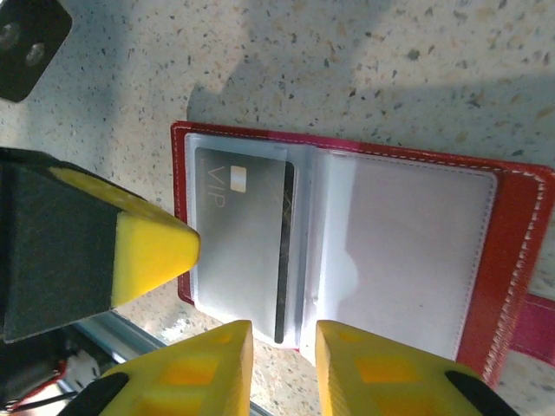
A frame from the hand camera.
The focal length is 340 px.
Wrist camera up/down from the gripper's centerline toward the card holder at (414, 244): up
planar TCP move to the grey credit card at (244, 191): 17 millimetres to the left, 15 millimetres up
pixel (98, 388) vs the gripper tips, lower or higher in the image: lower
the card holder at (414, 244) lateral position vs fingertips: 44 millimetres to the right
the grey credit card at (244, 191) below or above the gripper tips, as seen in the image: above
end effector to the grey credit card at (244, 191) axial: 67 millimetres
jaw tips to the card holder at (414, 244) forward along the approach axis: 29 millimetres
